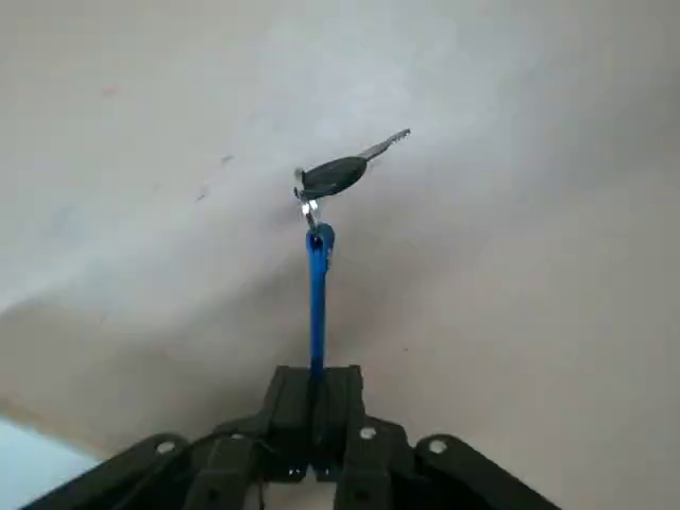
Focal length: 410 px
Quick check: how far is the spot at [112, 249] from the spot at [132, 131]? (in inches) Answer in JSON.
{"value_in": 3.9}
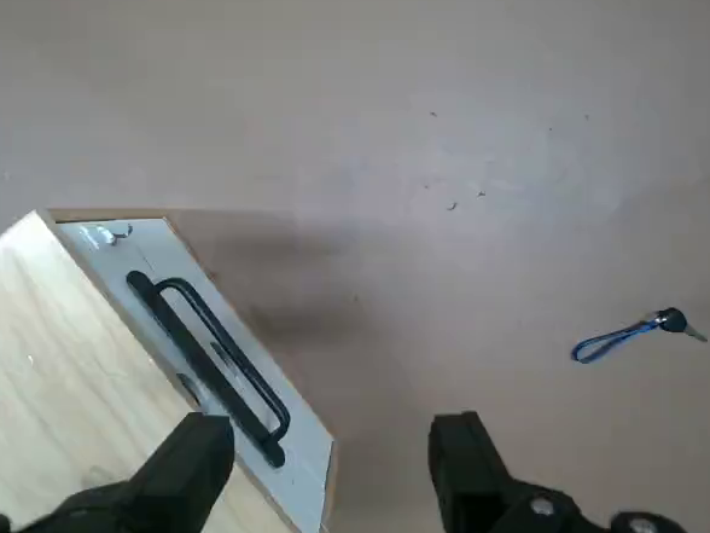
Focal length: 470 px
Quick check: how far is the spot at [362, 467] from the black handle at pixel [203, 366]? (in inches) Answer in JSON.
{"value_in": 10.9}
